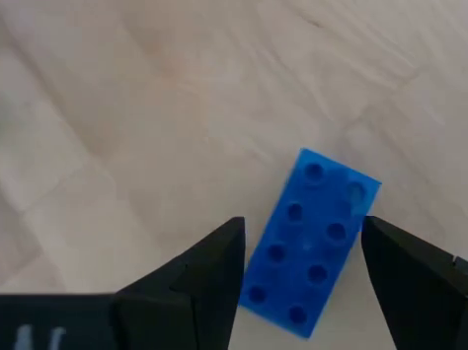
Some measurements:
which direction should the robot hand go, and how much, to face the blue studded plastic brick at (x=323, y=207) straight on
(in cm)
0.7 to the right, 0.4 up
